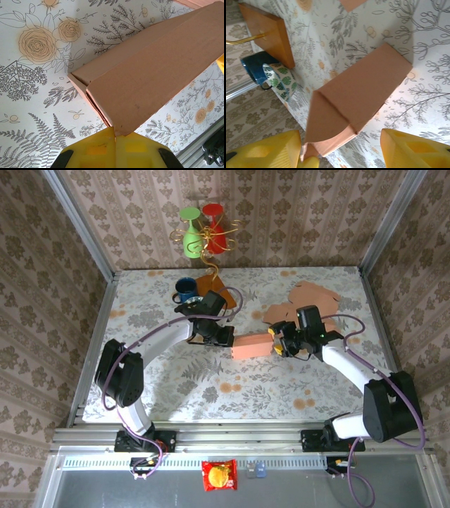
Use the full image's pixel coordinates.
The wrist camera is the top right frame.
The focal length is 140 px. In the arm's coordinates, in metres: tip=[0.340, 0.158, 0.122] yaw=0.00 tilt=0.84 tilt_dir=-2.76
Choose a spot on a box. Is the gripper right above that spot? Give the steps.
Box: pixel (362, 95)
Going straight down, the gripper lands at: (347, 129)
Error right in the image ≈ -0.007 m, ignoring height (the point only appears right of the landing spot because of the viewpoint)
Error up in the image ≈ 0.012 m
Image right, in the arm's axes = (cos(yaw), sin(yaw)) = (cos(0.00), sin(0.00)) = (1.000, 0.000)
Image up, in the arm's axes = (-sin(yaw), cos(yaw)) = (0.000, 1.000)
Move = error right × image right + error up × image up = -0.007 × (1.000, 0.000) + 0.012 × (0.000, 1.000) = (-0.007, 0.012) m
Target = tip + move = (0.340, 0.158) + (-0.007, 0.012) = (0.333, 0.170) m
Length of the move = √((-0.007)² + 0.012²) = 0.014 m
Lined up (within 0.02 m)? 0.014 < 0.02, so yes
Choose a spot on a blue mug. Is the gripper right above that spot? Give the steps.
Blue mug: pixel (255, 67)
Going straight down, the gripper lands at: (347, 129)
Error right in the image ≈ -0.362 m
Error up in the image ≈ -0.126 m, ignoring height (the point only appears above the landing spot because of the viewpoint)
Image right, in the arm's axes = (cos(yaw), sin(yaw)) = (cos(0.00), sin(0.00)) = (1.000, 0.000)
Image up, in the arm's axes = (-sin(yaw), cos(yaw)) = (0.000, 1.000)
Move = error right × image right + error up × image up = -0.362 × (1.000, 0.000) + (-0.126) × (0.000, 1.000) = (-0.362, -0.126) m
Target = tip + move = (0.340, 0.158) + (-0.362, -0.126) = (-0.022, 0.032) m
Length of the move = √((-0.362)² + (-0.126)²) = 0.383 m
Lined up (within 0.02 m)? 0.383 ≥ 0.02, so no
